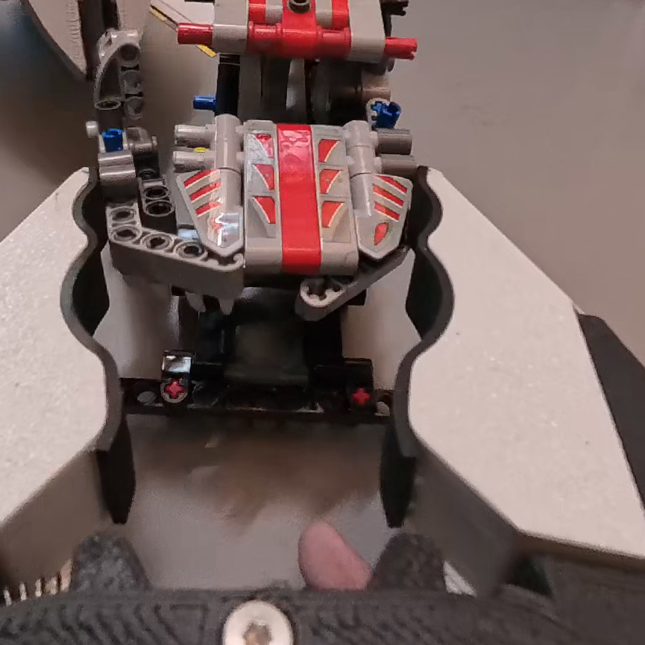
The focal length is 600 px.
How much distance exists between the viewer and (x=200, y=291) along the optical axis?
124mm

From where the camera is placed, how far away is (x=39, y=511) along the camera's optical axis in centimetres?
6.6

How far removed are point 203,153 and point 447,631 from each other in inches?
4.05

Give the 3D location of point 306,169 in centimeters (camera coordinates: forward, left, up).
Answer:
(12.9, 0.4, 3.5)

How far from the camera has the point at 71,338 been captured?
82mm

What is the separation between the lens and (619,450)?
0.077 metres

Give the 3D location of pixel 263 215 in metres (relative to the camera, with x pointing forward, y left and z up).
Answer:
(0.123, 0.013, 0.024)

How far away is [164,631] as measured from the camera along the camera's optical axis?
0.178 ft

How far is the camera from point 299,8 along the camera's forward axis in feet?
0.427

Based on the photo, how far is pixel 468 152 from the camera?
0.238 meters

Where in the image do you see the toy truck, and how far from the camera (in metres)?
(285, 188), 0.126 metres

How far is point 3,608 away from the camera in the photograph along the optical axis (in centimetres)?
5.4
